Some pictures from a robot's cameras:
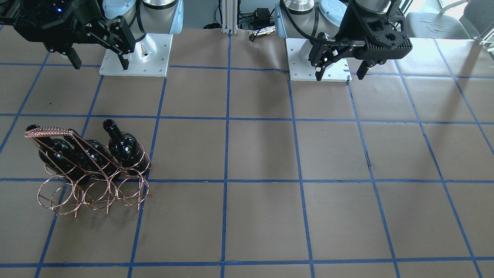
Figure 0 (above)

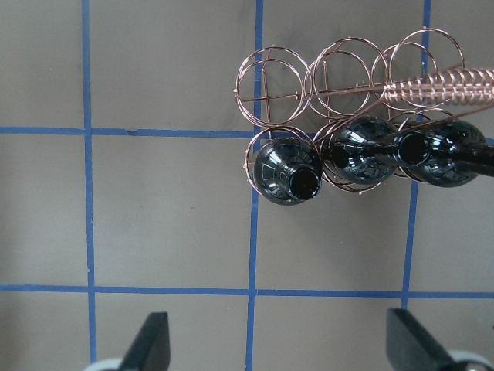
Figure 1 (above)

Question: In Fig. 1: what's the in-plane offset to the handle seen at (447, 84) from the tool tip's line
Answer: Pointing the fingers straight at the handle seen at (447, 84) calls for a shift of 101 millimeters to the right and 112 millimeters up.

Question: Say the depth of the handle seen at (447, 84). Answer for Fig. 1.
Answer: From where the picture was taken, the handle seen at (447, 84) is about 202 millimeters away.

